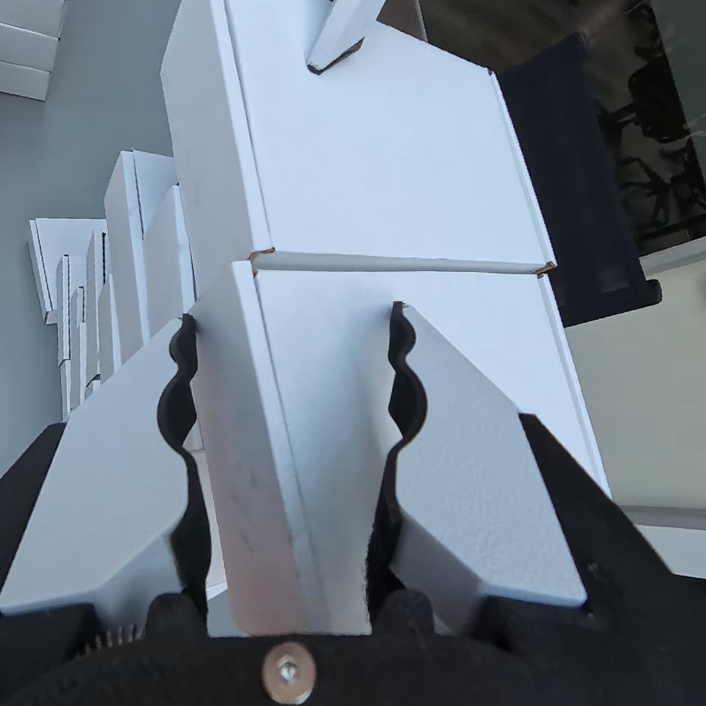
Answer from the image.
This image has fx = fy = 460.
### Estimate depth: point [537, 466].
8.5 cm

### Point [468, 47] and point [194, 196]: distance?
341.7 cm

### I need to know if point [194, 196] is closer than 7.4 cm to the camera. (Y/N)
N

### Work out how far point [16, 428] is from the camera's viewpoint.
45.0 cm

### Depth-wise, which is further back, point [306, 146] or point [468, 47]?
point [468, 47]

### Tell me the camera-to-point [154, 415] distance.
8.8 cm

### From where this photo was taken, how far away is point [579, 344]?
215.6 cm

